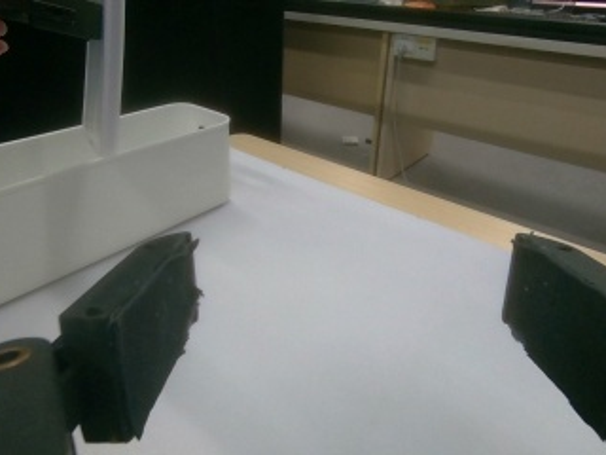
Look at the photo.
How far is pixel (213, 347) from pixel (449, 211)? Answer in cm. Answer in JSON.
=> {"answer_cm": 33.7}
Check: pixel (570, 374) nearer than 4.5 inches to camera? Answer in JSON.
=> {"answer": true}
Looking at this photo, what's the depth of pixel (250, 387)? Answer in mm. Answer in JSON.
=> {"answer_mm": 266}
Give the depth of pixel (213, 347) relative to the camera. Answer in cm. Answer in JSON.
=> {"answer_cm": 29.4}
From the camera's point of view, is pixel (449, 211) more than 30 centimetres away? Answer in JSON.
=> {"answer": true}
